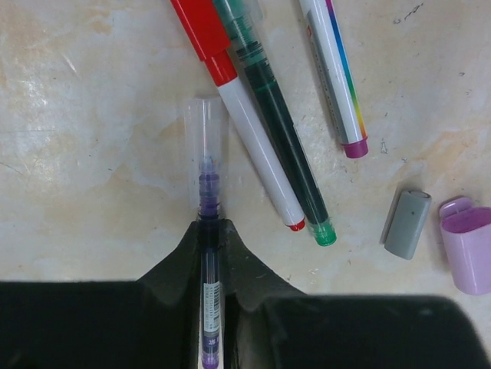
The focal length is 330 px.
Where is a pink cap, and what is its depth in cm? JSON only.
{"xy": [472, 226], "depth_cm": 14.2}
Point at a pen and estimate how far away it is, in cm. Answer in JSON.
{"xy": [323, 31], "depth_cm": 11.5}
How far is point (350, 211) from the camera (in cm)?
15.3
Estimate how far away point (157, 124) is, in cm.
13.4
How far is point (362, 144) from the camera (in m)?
0.13
